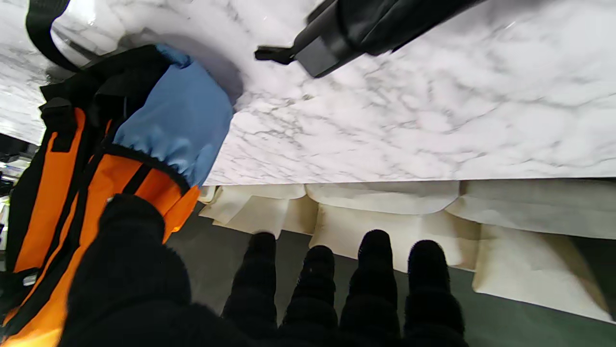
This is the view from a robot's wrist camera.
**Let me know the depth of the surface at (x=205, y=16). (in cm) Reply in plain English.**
That's 21 cm.

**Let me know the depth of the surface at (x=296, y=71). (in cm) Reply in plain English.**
That's 25 cm.

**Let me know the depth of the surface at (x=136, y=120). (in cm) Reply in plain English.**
That's 22 cm.

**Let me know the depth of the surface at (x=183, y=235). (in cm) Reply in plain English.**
That's 111 cm.

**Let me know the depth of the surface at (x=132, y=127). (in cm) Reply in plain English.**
That's 22 cm.

